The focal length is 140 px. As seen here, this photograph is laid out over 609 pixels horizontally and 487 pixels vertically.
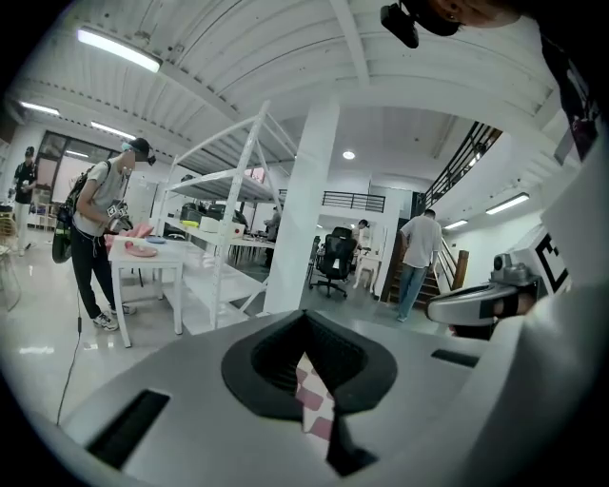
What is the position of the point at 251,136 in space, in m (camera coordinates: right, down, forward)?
(-0.308, -0.646, 0.742)

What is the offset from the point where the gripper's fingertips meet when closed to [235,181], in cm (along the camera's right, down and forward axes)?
(-38.9, -39.9, 63.6)

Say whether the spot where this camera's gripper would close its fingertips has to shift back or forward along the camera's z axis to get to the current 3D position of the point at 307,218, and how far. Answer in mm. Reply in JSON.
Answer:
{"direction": "forward", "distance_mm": 1011}

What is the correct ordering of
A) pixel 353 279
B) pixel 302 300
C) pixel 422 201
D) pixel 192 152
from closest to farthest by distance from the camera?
pixel 192 152, pixel 302 300, pixel 353 279, pixel 422 201

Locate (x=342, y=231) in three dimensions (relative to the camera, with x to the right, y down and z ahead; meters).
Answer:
(0.643, -0.154, 2.242)

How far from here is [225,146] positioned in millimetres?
1158

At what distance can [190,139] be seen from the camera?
2408 millimetres

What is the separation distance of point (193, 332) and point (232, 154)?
1.759 meters

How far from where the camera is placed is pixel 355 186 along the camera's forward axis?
6.250m

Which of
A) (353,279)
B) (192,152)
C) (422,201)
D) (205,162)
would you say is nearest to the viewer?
(192,152)

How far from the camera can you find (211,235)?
80.6 cm

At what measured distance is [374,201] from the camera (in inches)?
232.57

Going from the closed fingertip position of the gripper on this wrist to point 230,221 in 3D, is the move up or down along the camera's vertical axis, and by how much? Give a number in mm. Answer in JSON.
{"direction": "up", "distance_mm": 168}

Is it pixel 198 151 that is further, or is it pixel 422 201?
pixel 422 201

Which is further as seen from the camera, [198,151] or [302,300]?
[302,300]

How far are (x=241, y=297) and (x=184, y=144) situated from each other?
392.2cm

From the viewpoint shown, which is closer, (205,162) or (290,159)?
(290,159)

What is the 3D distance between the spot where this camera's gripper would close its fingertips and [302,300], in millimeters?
2128

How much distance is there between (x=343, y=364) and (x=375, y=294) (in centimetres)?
302.9

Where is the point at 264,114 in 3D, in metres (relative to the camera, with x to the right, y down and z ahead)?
(-0.249, -0.836, 0.746)

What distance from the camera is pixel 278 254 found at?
1107 mm

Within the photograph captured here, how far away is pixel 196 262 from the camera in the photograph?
1.382 m

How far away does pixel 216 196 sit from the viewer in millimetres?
1566

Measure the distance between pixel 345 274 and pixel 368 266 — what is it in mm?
1097

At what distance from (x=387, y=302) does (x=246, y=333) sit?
10.038ft

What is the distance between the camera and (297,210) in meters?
1.076

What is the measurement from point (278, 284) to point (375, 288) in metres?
2.365
